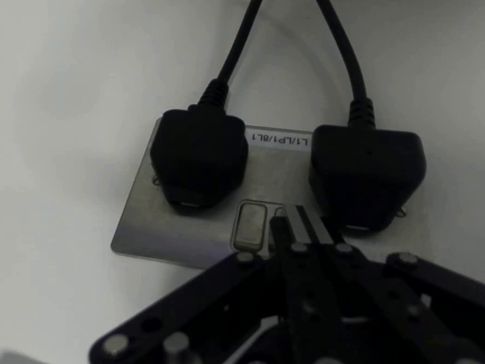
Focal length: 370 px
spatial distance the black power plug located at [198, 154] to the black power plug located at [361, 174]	0.07 metres
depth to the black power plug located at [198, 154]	0.18 metres
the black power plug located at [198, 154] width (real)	0.05 metres
